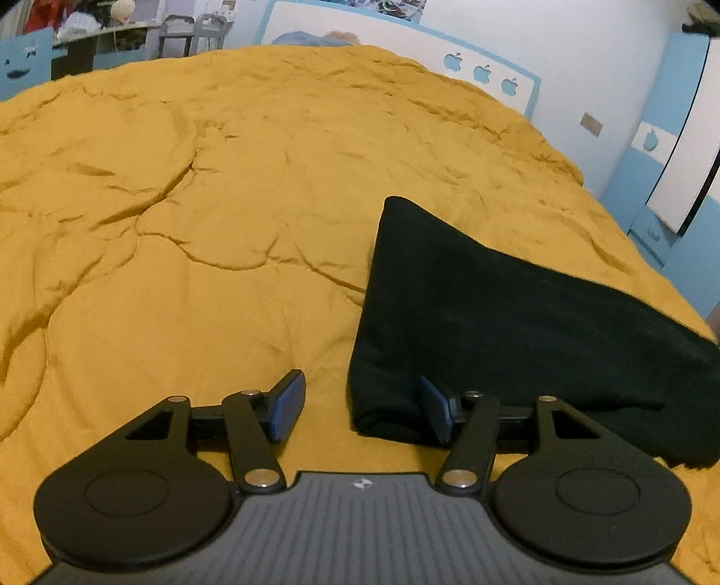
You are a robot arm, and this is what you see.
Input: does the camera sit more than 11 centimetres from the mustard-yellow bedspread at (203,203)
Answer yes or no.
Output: Yes.
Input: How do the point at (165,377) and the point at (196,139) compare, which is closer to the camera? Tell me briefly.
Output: The point at (165,377) is closest.
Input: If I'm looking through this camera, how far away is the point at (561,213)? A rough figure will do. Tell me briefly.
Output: Its depth is about 47 centimetres.
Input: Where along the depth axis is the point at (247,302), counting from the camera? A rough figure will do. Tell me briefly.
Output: Estimated at 18 centimetres.
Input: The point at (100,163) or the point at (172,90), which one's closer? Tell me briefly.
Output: The point at (100,163) is nearer.
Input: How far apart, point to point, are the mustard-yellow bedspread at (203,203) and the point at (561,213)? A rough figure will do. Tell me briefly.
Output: About 51 centimetres, straight-line.
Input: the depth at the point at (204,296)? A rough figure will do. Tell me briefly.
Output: I'd say 17 centimetres.
